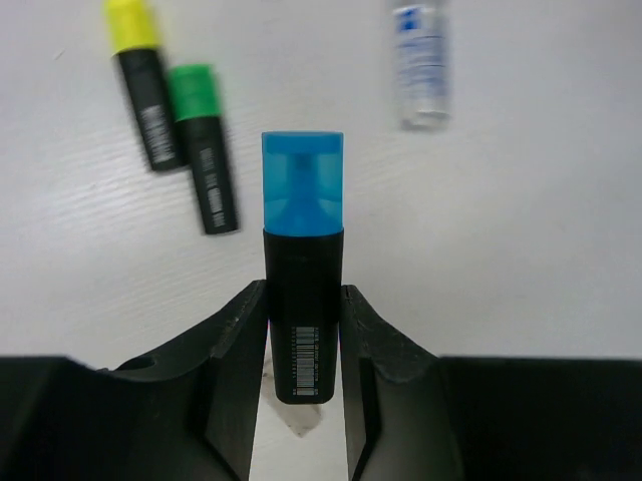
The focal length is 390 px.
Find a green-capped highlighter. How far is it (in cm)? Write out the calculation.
Pixel: (193, 82)
Opposite edges: (190, 65), (218, 232)
Span in the image = sqrt((218 - 190)^2 + (232 - 65)^2) = 169 px
True span ≈ 10.3 cm
Distance = focal length * true span / span in the image = 390 * 10.3 / 169 = 23.8 cm
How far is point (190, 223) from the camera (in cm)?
25.6
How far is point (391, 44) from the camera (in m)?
0.267
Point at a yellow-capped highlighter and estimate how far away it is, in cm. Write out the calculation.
Pixel: (134, 35)
Opposite edges: (127, 87), (165, 79)
Span in the image = sqrt((165 - 127)^2 + (87 - 79)^2) = 39 px
True span ≈ 2.3 cm
Distance = focal length * true span / span in the image = 390 * 2.3 / 39 = 23.0 cm
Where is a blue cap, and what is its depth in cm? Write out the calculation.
Pixel: (302, 160)
Opposite edges: (302, 132), (302, 235)
Span in the image = 235 - 132 = 103 px
True span ≈ 3.2 cm
Distance = focal length * true span / span in the image = 390 * 3.2 / 103 = 12.1 cm
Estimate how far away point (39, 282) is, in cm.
24.6
